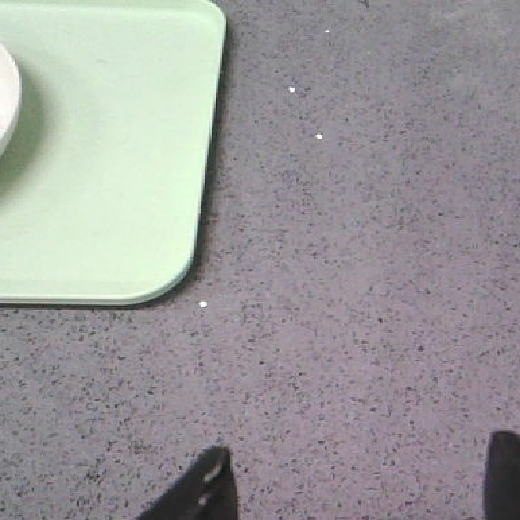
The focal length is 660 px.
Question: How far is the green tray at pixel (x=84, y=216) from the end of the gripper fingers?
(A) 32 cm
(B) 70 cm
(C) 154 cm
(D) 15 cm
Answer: (A) 32 cm

